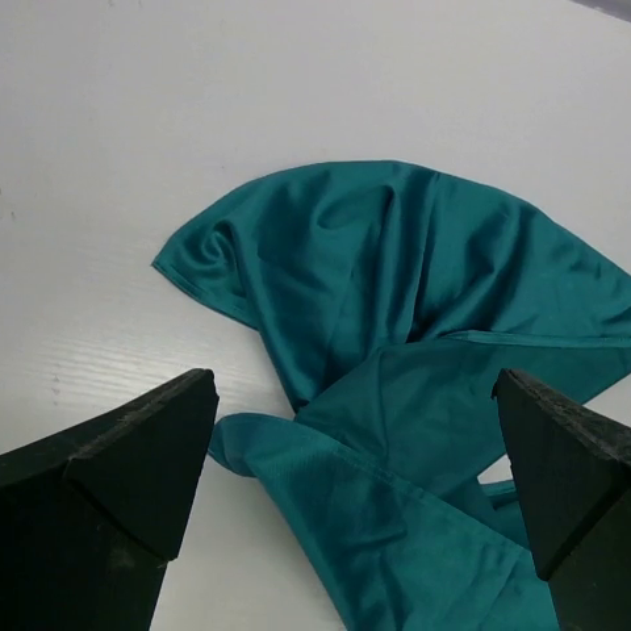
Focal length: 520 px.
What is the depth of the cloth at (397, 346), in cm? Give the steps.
Actual size: about 29.1 cm
Edge pixels: (308, 554), (469, 182)
Size in pixels = sqrt((469 - 308)^2 + (554 - 182)^2) = 405 px
Depth = focal length * actual size / size in pixels = 520 * 29.1 / 405 = 37.4 cm
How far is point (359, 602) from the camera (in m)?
0.308
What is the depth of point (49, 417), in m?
0.307
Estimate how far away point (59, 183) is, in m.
0.332
